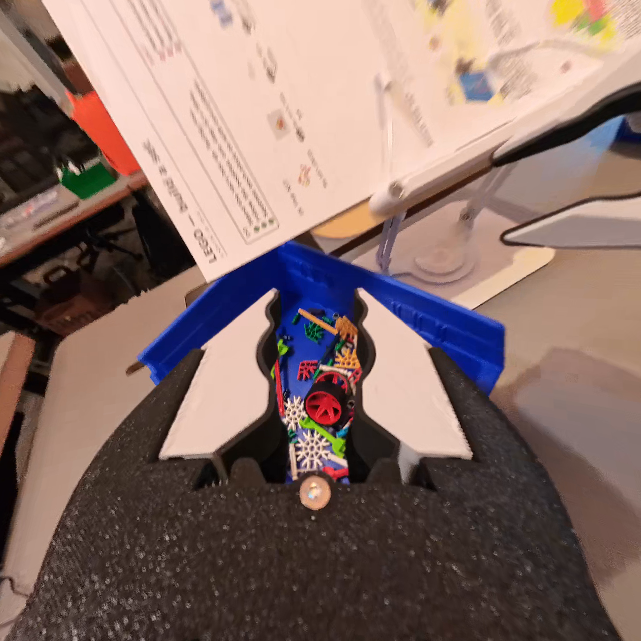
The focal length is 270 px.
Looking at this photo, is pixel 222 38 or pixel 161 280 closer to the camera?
pixel 222 38

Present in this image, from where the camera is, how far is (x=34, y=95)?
2173 mm

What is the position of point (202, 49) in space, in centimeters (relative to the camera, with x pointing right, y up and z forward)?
(-8.4, 19.3, 19.2)

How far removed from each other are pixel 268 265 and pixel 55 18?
24.7 cm

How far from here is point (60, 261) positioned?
223.1cm

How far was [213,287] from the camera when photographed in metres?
0.319

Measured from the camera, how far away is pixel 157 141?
197 mm

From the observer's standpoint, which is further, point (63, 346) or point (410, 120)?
point (63, 346)

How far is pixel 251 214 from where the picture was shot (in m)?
0.208

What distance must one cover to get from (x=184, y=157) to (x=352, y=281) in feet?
0.598

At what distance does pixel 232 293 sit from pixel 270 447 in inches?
11.39

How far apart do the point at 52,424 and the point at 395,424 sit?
22.29 inches

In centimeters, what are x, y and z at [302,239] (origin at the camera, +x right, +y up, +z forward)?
(-3.2, 14.8, 48.9)

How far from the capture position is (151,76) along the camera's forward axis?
19.1 centimetres

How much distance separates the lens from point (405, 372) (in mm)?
83

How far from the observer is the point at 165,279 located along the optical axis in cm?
193.6

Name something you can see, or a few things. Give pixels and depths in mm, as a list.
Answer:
- blue bin (451, 326): 234 mm
- red-hubbed wheel (326, 404): 279 mm

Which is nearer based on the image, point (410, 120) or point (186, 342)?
point (410, 120)
